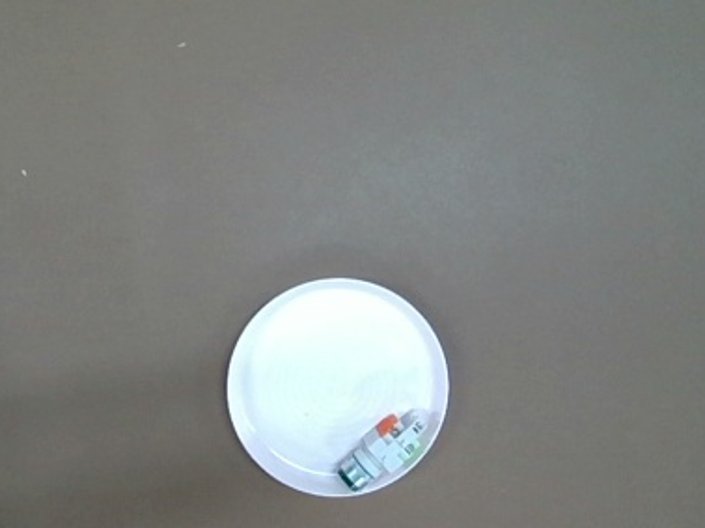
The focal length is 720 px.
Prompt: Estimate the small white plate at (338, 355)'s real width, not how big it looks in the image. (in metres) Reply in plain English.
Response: Width-wise, the small white plate at (338, 355) comes in at 0.185 metres.

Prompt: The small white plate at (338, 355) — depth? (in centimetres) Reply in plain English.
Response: From where the picture was taken, the small white plate at (338, 355) is about 61.2 centimetres away.

